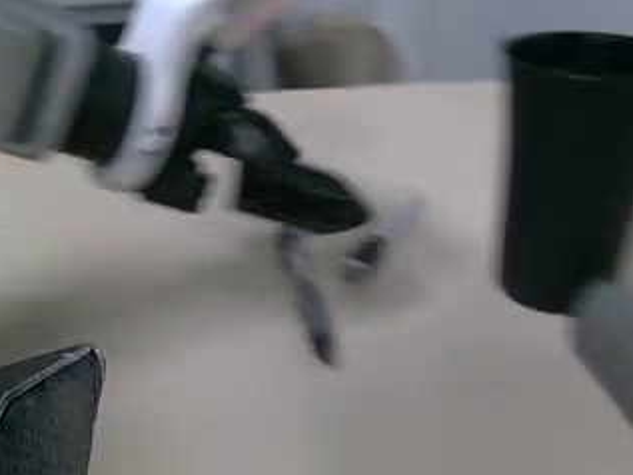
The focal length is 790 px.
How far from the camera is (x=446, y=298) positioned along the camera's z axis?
39.6cm

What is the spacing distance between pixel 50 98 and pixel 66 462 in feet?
0.806

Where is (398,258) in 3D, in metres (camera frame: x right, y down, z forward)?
(0.044, 0.012, 0.430)

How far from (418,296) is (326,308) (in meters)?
0.048

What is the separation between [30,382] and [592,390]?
29.6 cm

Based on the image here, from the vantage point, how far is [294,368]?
34.2 centimetres

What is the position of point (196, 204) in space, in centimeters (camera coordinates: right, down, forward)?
(-5.5, -1.5, 36.6)

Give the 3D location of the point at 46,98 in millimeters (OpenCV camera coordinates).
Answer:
(-102, -52, 305)

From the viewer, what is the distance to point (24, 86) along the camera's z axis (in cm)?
29.8

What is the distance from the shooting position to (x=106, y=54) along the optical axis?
1.052ft

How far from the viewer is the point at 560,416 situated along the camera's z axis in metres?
0.316

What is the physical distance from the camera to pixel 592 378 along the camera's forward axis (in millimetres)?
339

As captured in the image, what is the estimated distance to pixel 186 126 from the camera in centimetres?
33.7

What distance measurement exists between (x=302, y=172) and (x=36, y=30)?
0.129 meters

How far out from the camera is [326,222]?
38.3 centimetres

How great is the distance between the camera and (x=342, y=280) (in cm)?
41.0

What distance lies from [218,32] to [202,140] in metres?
0.045
